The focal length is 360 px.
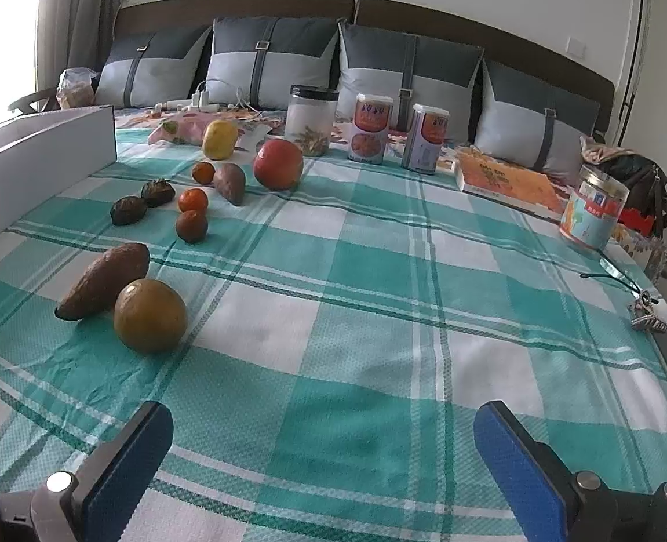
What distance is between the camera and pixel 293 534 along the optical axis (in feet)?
0.430

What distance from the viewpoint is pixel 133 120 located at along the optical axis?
3.579 feet

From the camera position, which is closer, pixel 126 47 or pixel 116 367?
pixel 116 367

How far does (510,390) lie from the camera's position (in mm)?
223

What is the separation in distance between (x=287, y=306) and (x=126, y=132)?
0.674 metres

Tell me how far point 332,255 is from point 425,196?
9.52 inches

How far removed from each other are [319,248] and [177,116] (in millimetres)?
479

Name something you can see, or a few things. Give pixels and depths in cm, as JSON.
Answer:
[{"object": "book", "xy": [507, 181], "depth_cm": 58.4}, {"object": "printed tin", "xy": [594, 215], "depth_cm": 42.6}, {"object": "brown-green fruit", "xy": [149, 315], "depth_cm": 18.8}]

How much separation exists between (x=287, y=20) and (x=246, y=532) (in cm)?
159.2

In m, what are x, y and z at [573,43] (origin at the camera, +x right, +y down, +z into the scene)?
(1.151, -1.122, 1.156)

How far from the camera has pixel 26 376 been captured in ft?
0.543

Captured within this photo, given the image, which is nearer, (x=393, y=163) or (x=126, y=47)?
(x=393, y=163)

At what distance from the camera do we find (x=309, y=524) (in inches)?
5.39

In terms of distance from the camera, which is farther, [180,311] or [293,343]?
[293,343]

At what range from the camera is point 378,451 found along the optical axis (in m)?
0.177

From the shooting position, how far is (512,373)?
0.238m

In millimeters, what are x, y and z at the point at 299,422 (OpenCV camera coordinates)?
(-18, 84, 186)

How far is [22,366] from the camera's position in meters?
0.171
